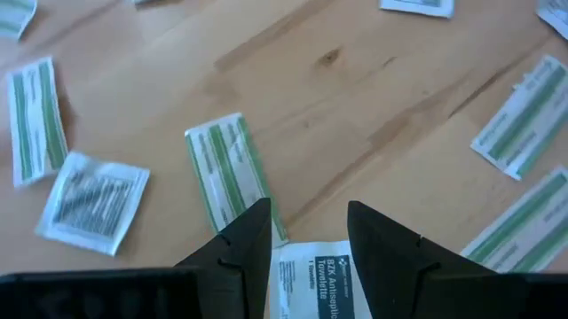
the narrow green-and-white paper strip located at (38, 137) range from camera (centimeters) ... 18.8
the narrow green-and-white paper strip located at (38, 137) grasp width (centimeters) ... 3.4
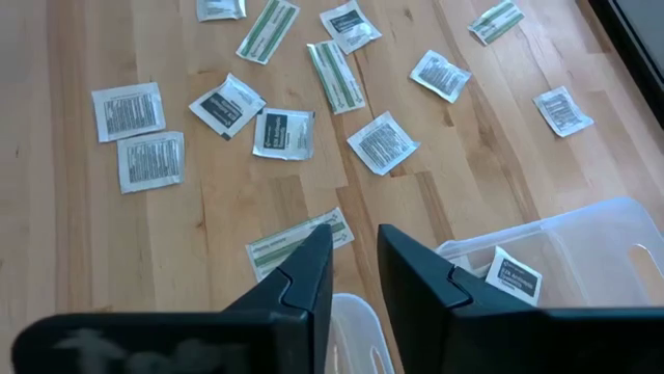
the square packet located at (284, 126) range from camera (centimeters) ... 32.9
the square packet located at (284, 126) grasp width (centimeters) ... 5.4
